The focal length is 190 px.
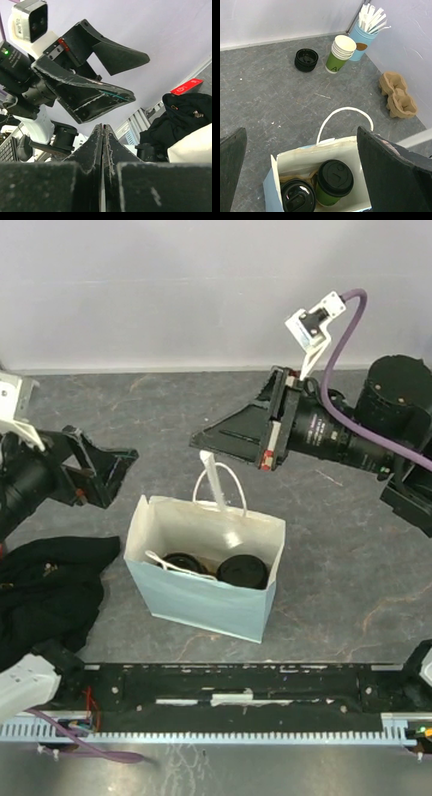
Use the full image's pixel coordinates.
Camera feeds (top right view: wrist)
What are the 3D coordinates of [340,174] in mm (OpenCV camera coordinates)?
(33, 161, 455)

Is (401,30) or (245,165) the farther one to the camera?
(401,30)

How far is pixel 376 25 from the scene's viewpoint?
87.0 centimetres

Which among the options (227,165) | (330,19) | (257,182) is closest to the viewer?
(227,165)

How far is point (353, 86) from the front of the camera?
2.759 feet

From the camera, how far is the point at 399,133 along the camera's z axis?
0.798 m

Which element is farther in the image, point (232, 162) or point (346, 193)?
point (346, 193)

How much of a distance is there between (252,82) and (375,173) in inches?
24.99

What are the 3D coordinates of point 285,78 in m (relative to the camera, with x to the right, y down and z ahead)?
(-0.158, -0.105, 0.727)

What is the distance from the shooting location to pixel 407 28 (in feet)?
2.797

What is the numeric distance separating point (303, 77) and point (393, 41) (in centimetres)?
46.2

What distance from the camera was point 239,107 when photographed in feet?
1.951

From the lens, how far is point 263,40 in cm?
79.0

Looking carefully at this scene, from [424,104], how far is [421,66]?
16.9 centimetres

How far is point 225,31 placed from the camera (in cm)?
66.1

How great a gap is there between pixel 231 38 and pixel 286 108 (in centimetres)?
35.5

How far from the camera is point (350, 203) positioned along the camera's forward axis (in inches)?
18.40
